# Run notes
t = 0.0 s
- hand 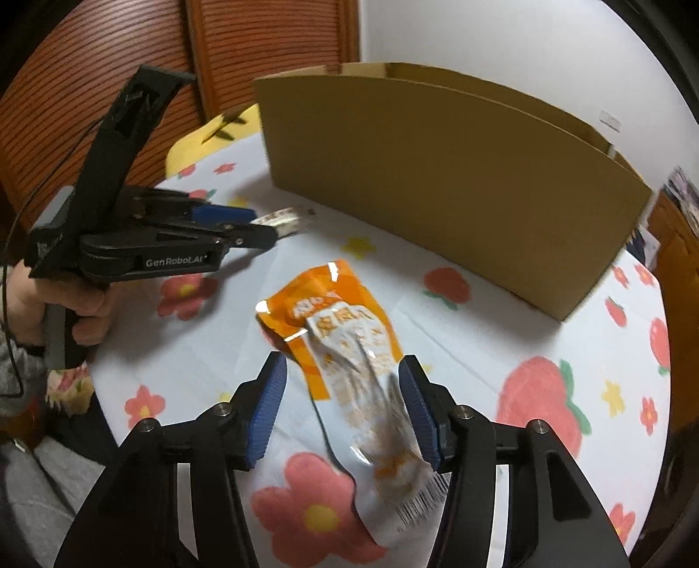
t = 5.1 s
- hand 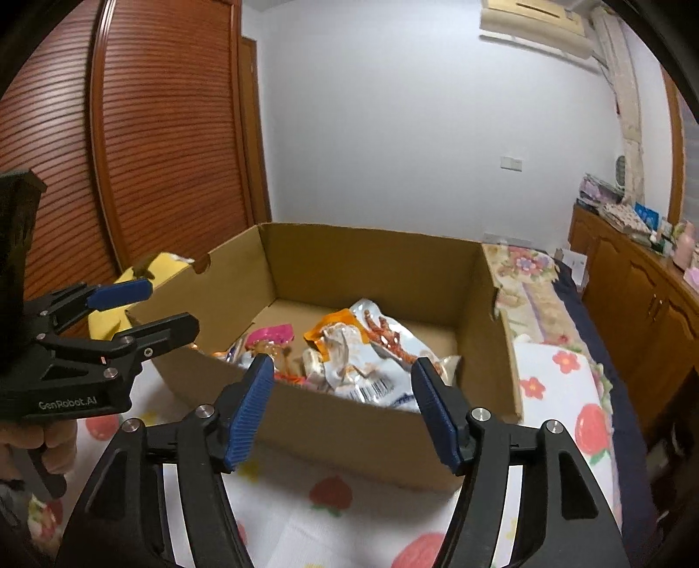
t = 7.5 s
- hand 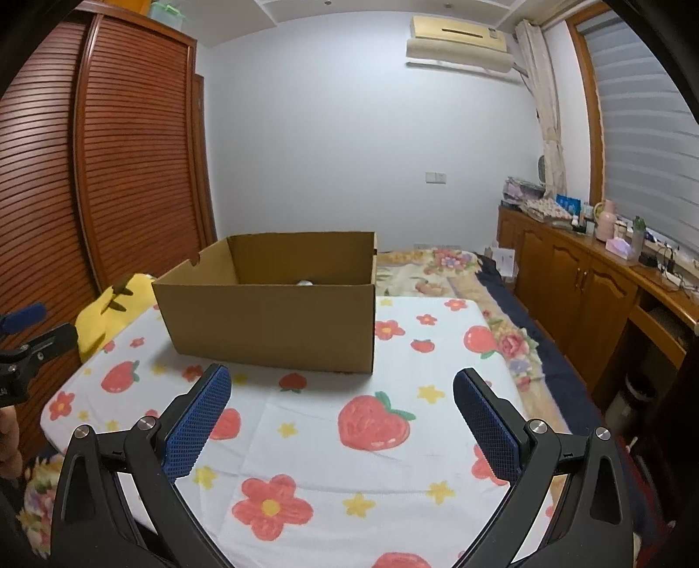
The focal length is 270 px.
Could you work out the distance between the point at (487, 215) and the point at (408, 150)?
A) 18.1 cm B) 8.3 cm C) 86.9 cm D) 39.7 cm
C)
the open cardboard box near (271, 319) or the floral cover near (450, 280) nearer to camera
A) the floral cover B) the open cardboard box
B)
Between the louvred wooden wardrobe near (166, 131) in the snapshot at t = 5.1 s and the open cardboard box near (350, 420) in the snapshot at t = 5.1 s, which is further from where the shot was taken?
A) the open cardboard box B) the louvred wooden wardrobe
B)
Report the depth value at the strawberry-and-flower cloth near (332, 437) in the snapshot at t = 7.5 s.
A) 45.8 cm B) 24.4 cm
B)
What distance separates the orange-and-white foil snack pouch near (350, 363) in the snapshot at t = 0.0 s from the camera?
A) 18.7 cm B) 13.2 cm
B)
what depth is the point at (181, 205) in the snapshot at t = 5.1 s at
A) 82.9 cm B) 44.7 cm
A)
